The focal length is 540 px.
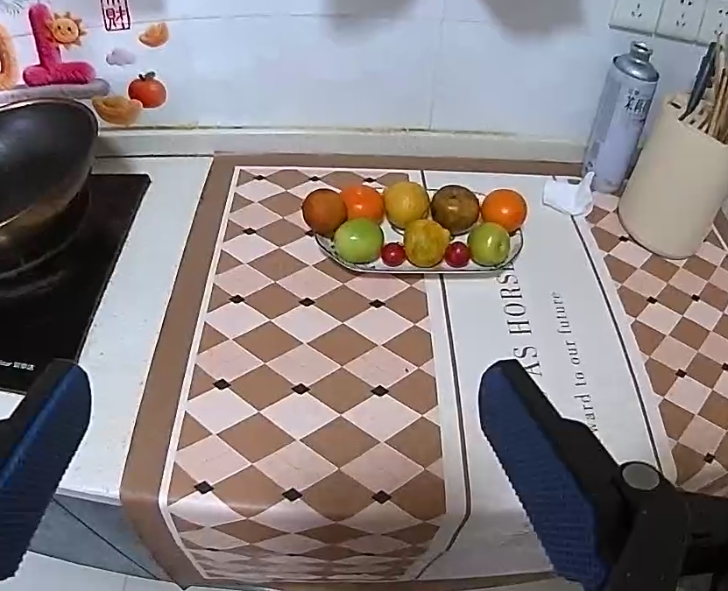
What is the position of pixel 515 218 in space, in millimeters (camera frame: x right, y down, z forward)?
(200, -95, 681)

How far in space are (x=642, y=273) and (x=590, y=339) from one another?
0.547 ft

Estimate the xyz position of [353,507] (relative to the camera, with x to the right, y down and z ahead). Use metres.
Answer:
(-0.005, 0.201, 0.483)

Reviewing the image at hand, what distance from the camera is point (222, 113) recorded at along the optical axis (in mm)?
783

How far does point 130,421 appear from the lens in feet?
1.690

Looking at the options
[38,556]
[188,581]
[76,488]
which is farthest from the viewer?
[38,556]

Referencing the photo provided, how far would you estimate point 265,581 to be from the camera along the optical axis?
0.657 metres

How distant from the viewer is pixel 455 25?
692 mm

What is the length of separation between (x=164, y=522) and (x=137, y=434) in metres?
0.096

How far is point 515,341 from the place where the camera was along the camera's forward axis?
62.3 cm

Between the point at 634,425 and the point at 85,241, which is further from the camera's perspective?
the point at 85,241

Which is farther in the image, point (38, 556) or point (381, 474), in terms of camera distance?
point (38, 556)

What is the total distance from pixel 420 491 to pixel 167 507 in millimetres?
242

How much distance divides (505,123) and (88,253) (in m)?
0.667

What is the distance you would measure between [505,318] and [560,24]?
438 mm

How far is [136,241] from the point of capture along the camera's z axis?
0.686 meters

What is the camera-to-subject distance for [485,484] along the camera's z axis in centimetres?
50.6

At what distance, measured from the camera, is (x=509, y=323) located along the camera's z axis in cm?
64.0

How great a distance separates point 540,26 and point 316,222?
1.456 ft

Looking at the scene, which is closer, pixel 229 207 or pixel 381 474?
pixel 381 474

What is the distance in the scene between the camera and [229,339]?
597mm

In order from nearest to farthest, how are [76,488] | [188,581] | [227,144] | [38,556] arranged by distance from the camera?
[76,488]
[188,581]
[227,144]
[38,556]

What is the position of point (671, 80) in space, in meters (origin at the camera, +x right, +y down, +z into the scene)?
(0.537, -0.332, 0.753)
